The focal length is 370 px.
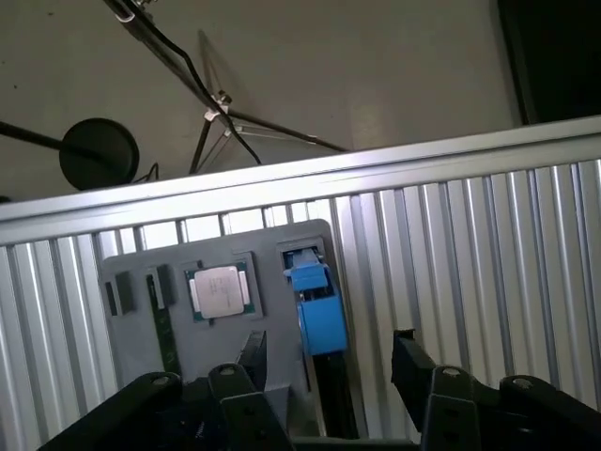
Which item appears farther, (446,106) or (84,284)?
(446,106)

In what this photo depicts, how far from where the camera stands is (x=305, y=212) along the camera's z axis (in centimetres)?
33.9

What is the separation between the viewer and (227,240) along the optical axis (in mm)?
330

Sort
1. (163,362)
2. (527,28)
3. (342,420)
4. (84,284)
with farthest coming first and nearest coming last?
(527,28), (84,284), (163,362), (342,420)

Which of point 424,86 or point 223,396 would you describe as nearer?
point 223,396

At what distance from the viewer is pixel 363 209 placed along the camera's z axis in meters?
0.339

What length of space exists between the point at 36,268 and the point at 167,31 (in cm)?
107.9

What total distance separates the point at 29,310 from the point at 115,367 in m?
0.096

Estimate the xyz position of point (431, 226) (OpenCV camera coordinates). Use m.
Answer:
(0.120, -0.003, 0.339)

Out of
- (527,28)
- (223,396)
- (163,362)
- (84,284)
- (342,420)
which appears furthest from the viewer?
(527,28)

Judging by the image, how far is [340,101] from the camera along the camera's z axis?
46.00 inches

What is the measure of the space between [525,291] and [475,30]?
1.143 m

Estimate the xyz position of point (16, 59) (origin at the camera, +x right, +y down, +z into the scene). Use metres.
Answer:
(-0.909, -0.548, 1.179)

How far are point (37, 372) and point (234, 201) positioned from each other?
24.2 cm

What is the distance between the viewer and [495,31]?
1.173 metres

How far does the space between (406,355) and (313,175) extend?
0.228 meters

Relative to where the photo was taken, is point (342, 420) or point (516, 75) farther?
point (516, 75)

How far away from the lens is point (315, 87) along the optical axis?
1169 mm

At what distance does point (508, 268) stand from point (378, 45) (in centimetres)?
104.2

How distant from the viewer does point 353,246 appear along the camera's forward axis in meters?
0.339

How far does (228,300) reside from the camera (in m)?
0.318

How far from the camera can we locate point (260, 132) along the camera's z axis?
1149mm

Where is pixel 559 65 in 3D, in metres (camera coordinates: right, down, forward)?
(0.754, -0.481, 1.070)
